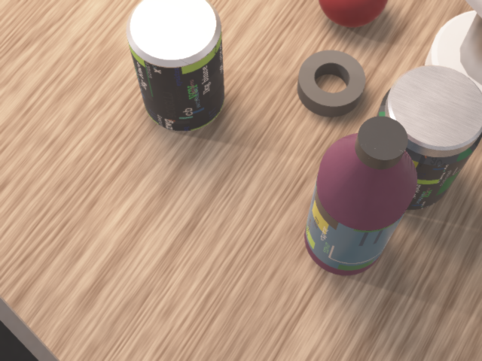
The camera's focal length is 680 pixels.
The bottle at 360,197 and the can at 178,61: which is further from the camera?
The can is the more distant one.
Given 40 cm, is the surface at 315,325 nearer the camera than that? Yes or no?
No.
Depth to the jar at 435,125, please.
Roughly 48.4 cm.
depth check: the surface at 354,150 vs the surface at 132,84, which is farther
Farther: the surface at 132,84
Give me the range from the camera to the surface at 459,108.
Looks like 49.0 cm.
